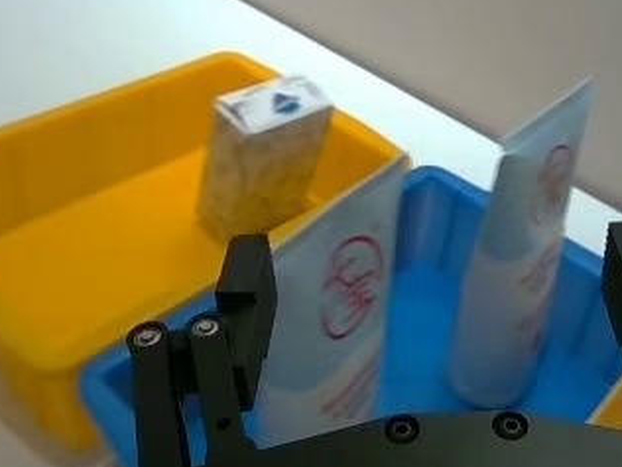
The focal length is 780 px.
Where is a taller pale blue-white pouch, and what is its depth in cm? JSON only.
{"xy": [518, 215], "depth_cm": 31.3}
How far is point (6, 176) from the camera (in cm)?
43.1
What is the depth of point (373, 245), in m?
0.26
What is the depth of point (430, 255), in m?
0.45
